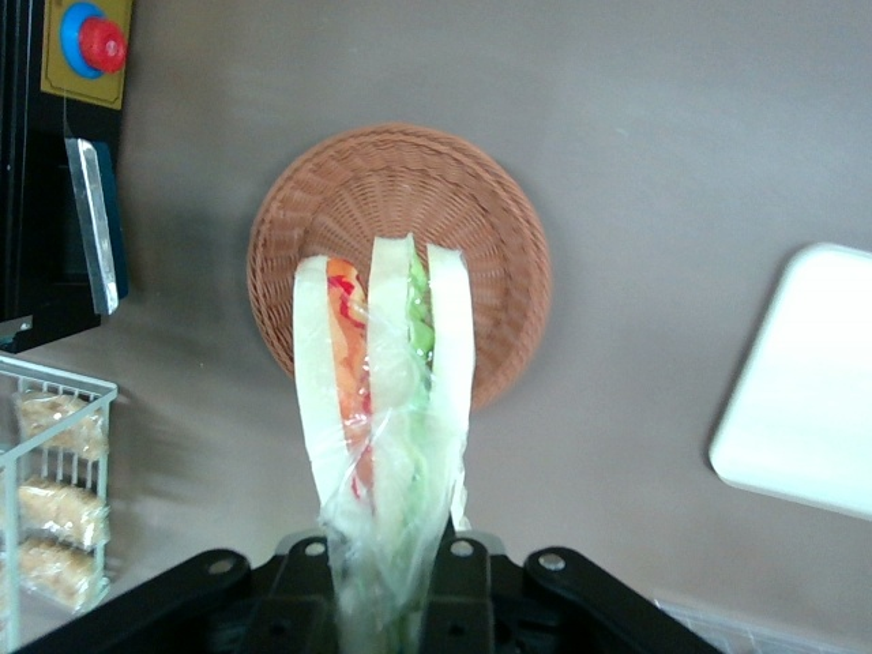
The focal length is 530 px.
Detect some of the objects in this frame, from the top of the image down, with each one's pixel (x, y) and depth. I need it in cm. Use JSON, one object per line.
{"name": "red emergency stop button", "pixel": [102, 44], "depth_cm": 45.8}
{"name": "brown wicker basket", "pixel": [354, 187], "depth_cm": 52.5}
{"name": "white plastic tray", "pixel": [796, 424], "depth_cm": 56.2}
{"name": "white wire basket", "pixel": [21, 458], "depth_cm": 65.8}

